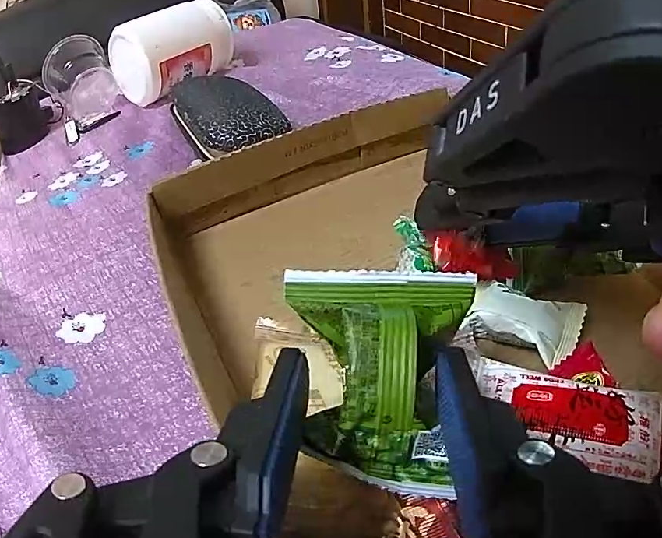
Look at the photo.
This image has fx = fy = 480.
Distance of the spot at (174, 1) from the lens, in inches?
roughly 47.9 inches
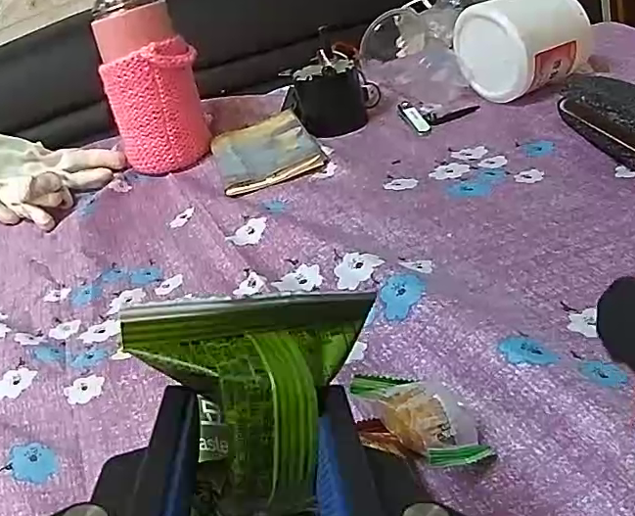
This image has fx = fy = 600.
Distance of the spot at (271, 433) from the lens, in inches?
roughly 4.2 inches
